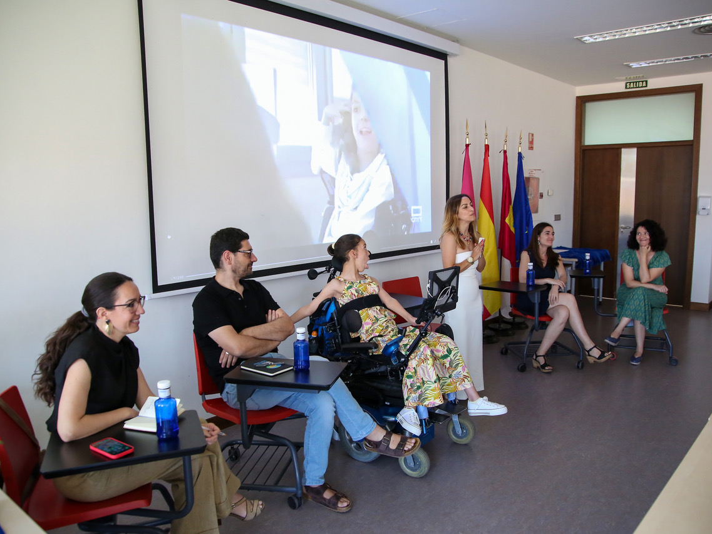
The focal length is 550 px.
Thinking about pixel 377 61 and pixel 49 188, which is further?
pixel 377 61

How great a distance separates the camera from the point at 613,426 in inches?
139

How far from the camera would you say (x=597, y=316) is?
6706 millimetres

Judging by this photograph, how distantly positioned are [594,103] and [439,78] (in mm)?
3739

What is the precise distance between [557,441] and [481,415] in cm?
52

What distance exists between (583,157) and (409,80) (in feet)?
13.7

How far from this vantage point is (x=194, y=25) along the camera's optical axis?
3.22 metres

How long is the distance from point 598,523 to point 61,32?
11.2ft

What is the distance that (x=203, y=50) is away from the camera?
327cm

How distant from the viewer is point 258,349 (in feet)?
9.36

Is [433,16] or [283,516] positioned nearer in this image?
[283,516]

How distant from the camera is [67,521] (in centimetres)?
178

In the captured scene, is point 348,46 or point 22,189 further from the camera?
point 348,46

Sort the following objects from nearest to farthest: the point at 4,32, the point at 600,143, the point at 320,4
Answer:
the point at 4,32, the point at 320,4, the point at 600,143

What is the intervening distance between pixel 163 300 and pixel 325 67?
2.06m

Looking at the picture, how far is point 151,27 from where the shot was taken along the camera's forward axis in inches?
120

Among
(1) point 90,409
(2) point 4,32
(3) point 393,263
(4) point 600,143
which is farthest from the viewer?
(4) point 600,143

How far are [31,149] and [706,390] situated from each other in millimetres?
4661

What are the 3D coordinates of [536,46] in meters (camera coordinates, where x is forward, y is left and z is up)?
(5.57, -1.85, 2.26)

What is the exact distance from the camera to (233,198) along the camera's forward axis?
3502mm

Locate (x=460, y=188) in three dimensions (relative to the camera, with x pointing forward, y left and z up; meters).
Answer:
(5.64, -1.08, 0.81)

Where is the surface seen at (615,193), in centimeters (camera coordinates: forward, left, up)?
(770, -368, 104)

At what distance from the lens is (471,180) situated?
213 inches
